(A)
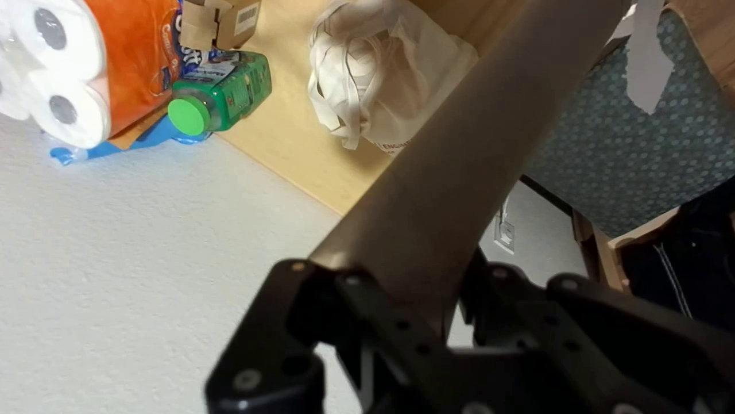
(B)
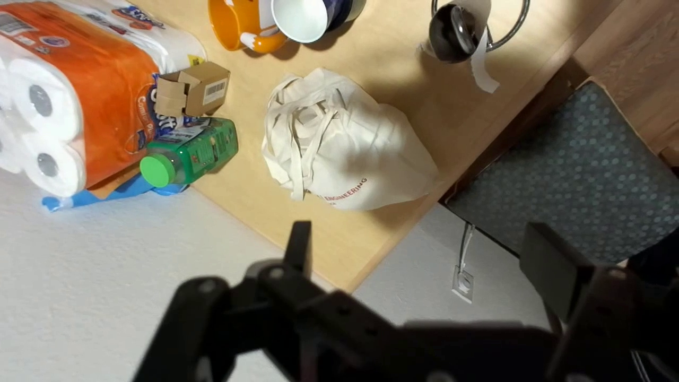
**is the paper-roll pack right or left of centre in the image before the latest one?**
Left

